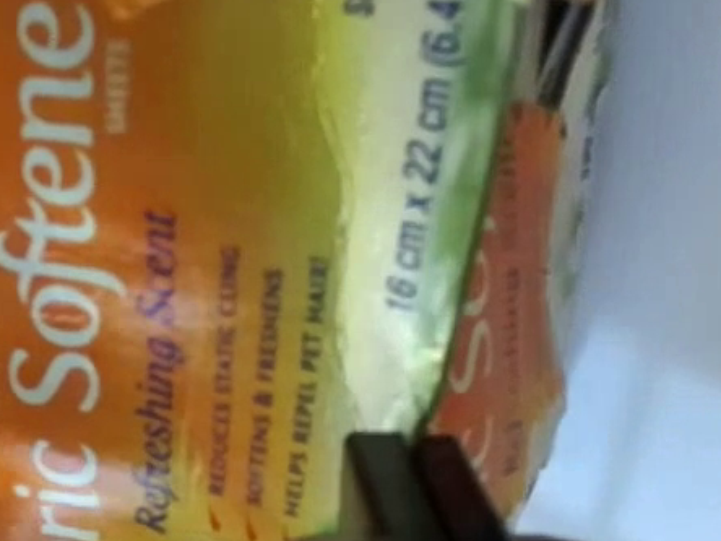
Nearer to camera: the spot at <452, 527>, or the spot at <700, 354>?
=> spot at <452, 527>
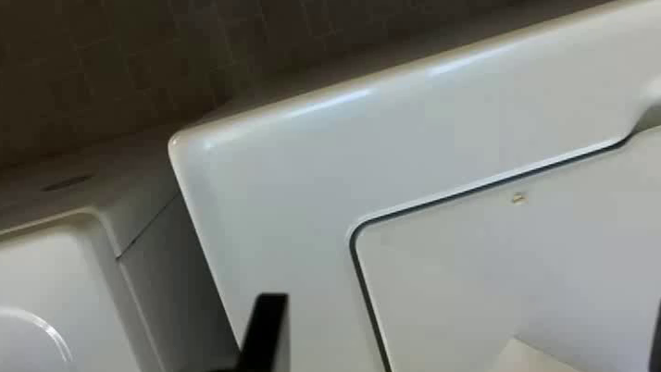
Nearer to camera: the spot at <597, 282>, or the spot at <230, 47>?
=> spot at <597, 282>
